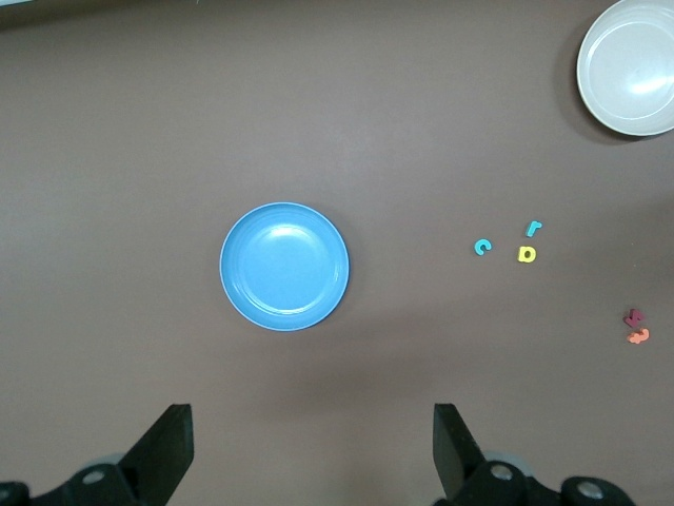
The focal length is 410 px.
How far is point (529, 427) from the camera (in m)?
0.66
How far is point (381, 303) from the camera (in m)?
0.65
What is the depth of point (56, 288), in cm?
66.4
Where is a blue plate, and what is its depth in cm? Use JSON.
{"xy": [284, 257], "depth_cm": 64.0}
